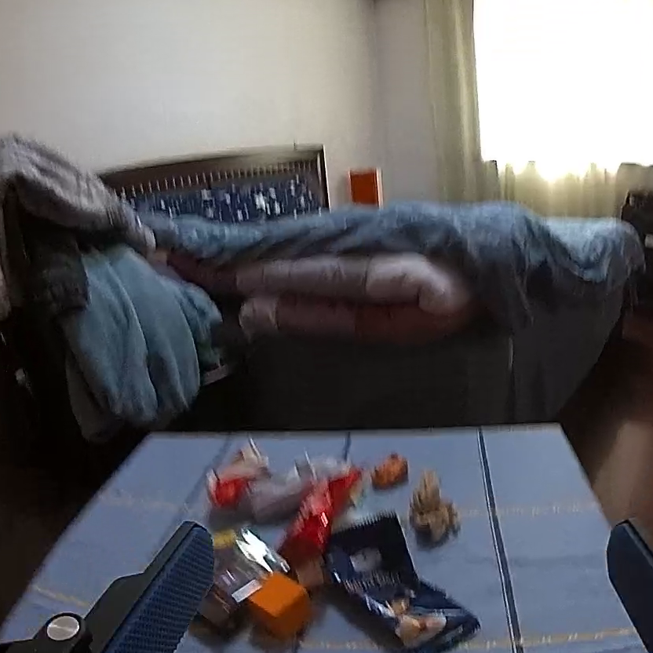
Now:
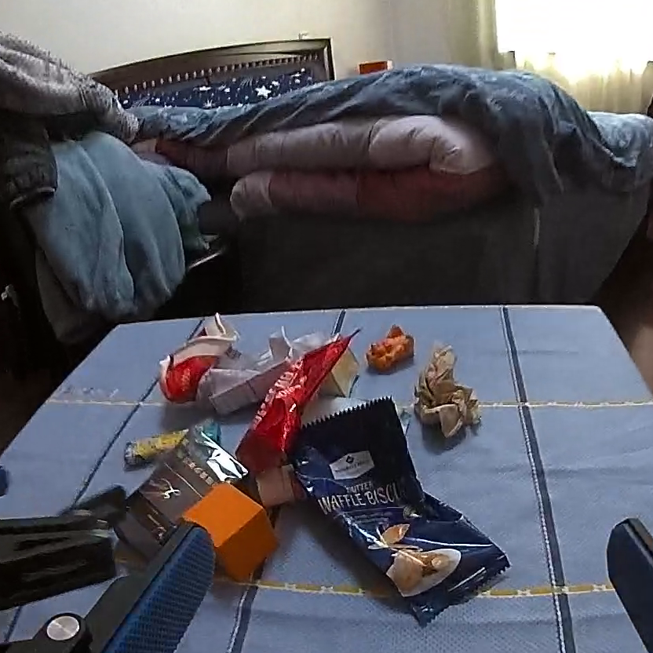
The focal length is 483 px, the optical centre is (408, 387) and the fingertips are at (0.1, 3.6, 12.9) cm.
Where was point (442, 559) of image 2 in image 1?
[433, 621]
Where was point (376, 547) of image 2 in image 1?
[385, 614]
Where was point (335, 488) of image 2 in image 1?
[354, 574]
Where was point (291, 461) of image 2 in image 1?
[322, 557]
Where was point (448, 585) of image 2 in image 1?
[438, 639]
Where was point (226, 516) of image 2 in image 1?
[276, 595]
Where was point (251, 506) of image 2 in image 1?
[295, 588]
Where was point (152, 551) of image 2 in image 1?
[219, 620]
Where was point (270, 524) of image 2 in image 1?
[308, 601]
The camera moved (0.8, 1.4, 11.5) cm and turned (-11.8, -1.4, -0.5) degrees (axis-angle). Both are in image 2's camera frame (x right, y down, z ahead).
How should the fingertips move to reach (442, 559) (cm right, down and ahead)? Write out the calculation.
Match in image 1: (433, 621)
Lens distortion: too large to triangulate
Depth: about 22.9 cm
Right of the camera: about 1.7 cm
Down from the camera: about 8.5 cm
Offset = (right, down, depth) - fingertips = (1.7, 8.5, 22.9) - (0.1, 3.6, 12.9) = (1.6, 4.9, 10.0) cm
Between the fingers? no
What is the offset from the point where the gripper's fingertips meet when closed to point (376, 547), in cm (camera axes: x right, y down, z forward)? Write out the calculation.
Match in image 1: (385, 614)
Lens distortion: too large to triangulate
Depth: about 23.6 cm
Right of the camera: about -1.6 cm
Down from the camera: about 8.2 cm
Offset = (right, down, depth) - fingertips = (-1.6, 8.2, 23.6) - (0.1, 3.6, 12.9) = (-1.7, 4.6, 10.7) cm
Between the fingers? no
